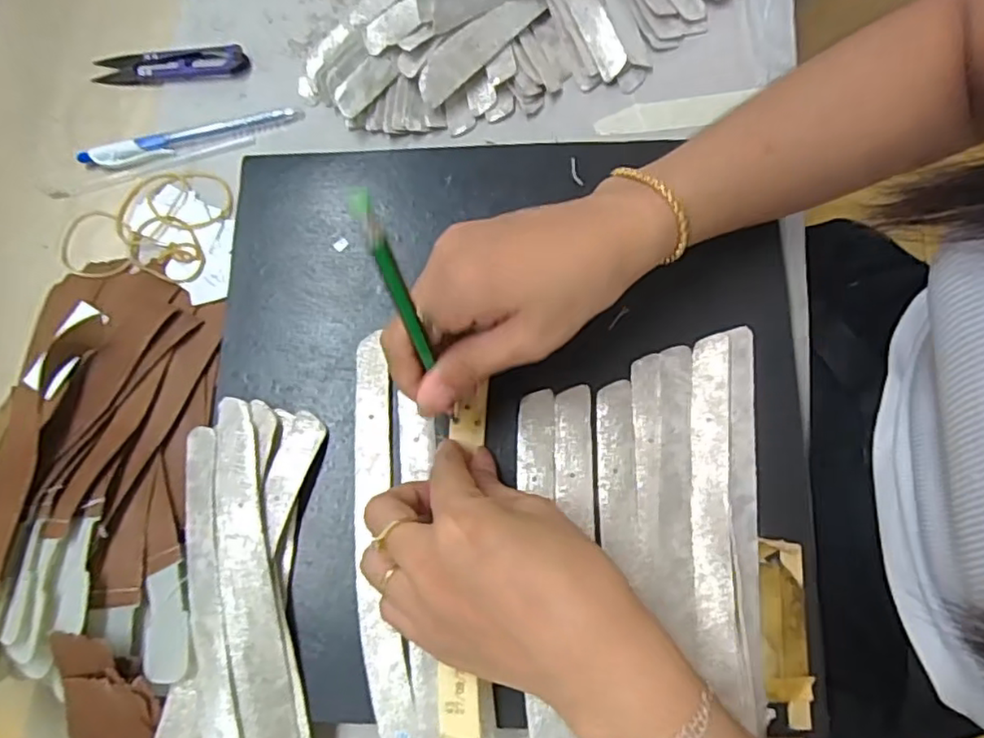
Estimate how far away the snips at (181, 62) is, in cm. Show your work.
Endpoints: (92, 79), (251, 62)
Physical span ~ 10.2 cm
Apparent span = sqrt((251 - 92)**2 + (79 - 62)**2) = 160 px
Focal length ~ 630 px
Depth = focal length * physical span / apparent span = 630 * 10.2 / 160 = 40.2 cm
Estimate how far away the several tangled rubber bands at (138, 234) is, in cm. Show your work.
Endpoints: (74, 218), (230, 218)
Physical span ~ 9.4 cm
Apparent span = 230 - 74 = 156 px
Depth = focal length * physical span / apparent span = 630 * 9.4 / 156 = 38.0 cm
